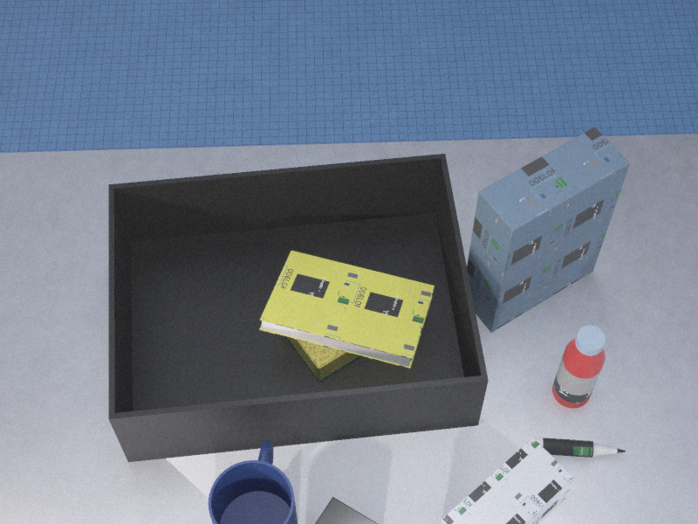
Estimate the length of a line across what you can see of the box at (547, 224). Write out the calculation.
Physical span ~ 20.9 cm
Opposite edges: (468, 272), (624, 178)
Apparent span = sqrt((624 - 468)**2 + (272 - 178)**2) = 182 px
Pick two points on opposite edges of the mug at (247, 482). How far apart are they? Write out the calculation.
Physical span ~ 7.9 cm
Opposite edges: (214, 482), (290, 482)
Apparent span = 290 - 214 = 76 px
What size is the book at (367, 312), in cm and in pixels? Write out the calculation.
Physical span ~ 17.7 cm
Opposite edges: (274, 289), (422, 327)
Apparent span = sqrt((422 - 274)**2 + (327 - 289)**2) = 153 px
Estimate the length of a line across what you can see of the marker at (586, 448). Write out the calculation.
Physical span ~ 9.4 cm
Opposite edges: (542, 446), (625, 451)
Apparent span = sqrt((625 - 542)**2 + (451 - 446)**2) = 83 px
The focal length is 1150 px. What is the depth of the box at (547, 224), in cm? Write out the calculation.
Depth = focal length * physical span / apparent span = 1150 * 20.9 / 182 = 132.1 cm
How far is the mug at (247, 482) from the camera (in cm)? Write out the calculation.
Depth = focal length * physical span / apparent span = 1150 * 7.9 / 76 = 119.5 cm
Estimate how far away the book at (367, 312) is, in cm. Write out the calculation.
Depth = focal length * physical span / apparent span = 1150 * 17.7 / 153 = 133.0 cm
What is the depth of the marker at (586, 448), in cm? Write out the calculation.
Depth = focal length * physical span / apparent span = 1150 * 9.4 / 83 = 130.2 cm
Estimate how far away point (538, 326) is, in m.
1.388
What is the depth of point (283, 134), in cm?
236.1
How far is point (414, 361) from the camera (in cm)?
136.1
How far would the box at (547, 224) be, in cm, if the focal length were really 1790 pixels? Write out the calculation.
Depth = focal length * physical span / apparent span = 1790 * 20.9 / 182 = 205.6 cm
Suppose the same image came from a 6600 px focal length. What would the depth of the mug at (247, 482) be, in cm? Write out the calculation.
Depth = focal length * physical span / apparent span = 6600 * 7.9 / 76 = 686.1 cm
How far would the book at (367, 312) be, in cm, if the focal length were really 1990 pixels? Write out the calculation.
Depth = focal length * physical span / apparent span = 1990 * 17.7 / 153 = 230.2 cm
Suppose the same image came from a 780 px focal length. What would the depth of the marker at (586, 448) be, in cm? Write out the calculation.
Depth = focal length * physical span / apparent span = 780 * 9.4 / 83 = 88.3 cm
